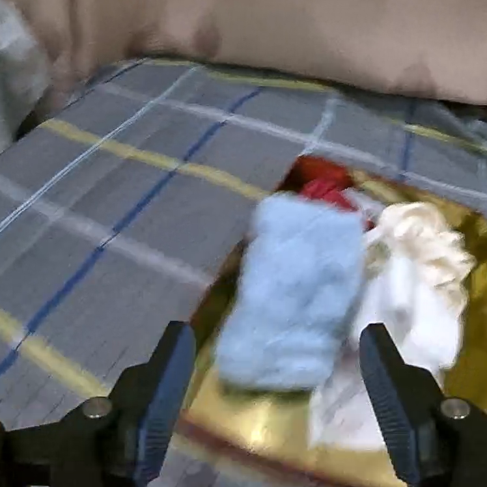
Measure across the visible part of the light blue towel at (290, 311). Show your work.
Physical span: about 11.2 cm
Edges: (268, 391), (322, 201)
Apparent span = sqrt((322 - 268)^2 + (391 - 201)^2) = 198 px
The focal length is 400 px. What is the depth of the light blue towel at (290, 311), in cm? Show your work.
Depth = focal length * physical span / apparent span = 400 * 11.2 / 198 = 22.6 cm
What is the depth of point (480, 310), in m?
0.256
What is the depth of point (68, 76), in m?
0.568
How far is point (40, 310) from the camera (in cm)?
25.0
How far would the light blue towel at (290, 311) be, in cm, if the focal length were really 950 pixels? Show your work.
Depth = focal length * physical span / apparent span = 950 * 11.2 / 198 = 53.7 cm
